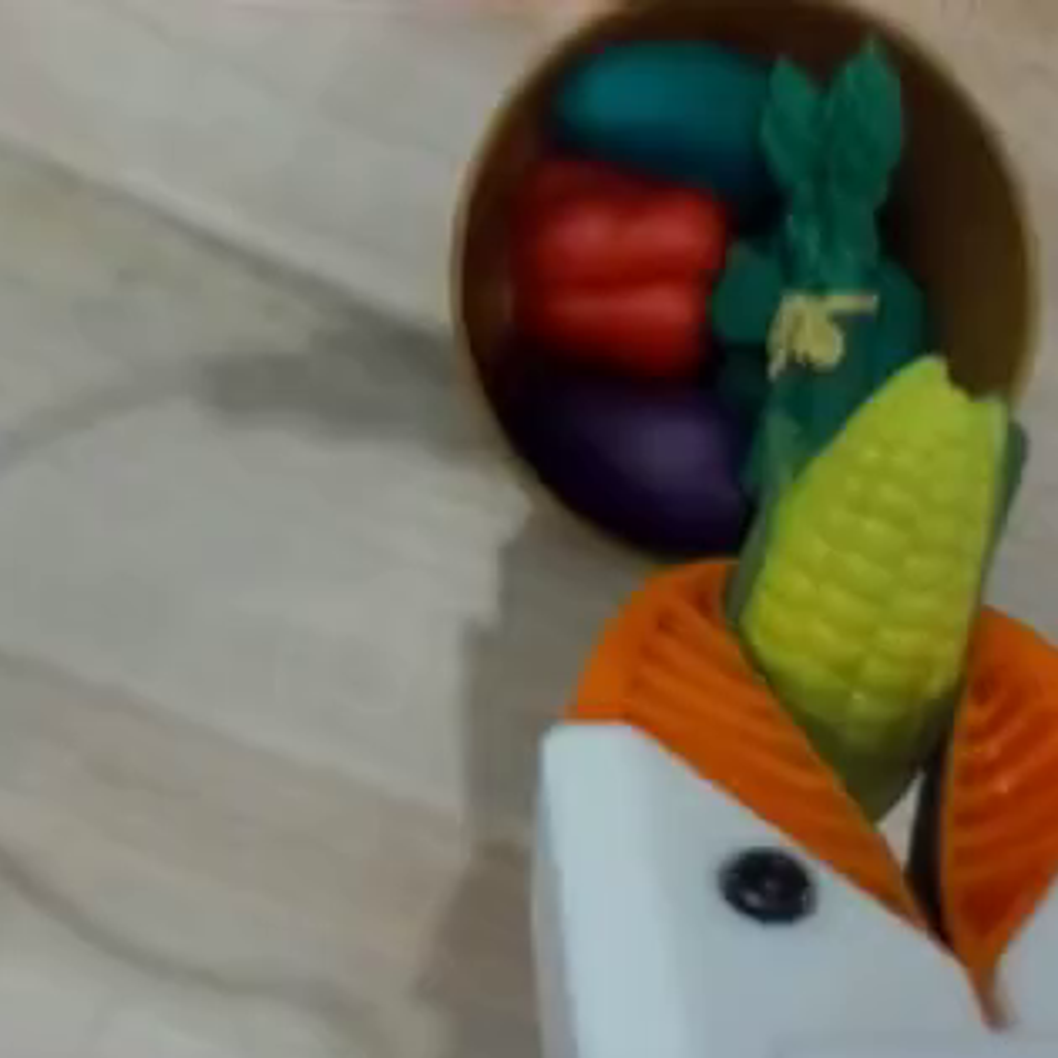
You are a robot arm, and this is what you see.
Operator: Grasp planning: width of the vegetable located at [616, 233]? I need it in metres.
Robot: The real-world width of the vegetable located at [616, 233] is close to 0.053 m.
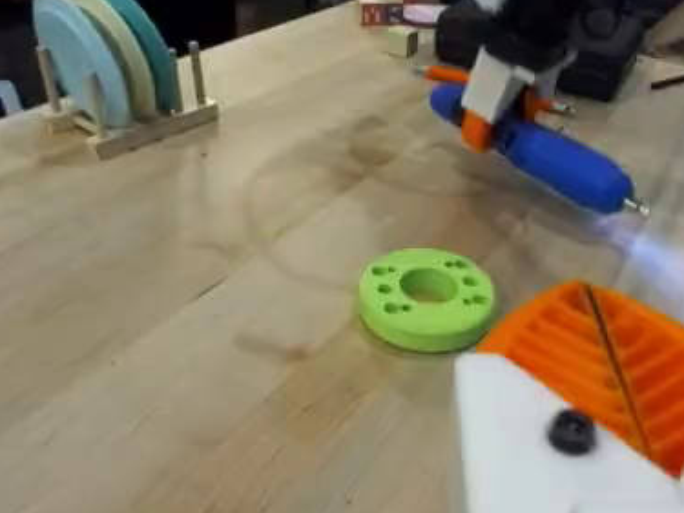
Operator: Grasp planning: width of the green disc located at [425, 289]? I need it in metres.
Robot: The real-world width of the green disc located at [425, 289] is close to 0.086 m.
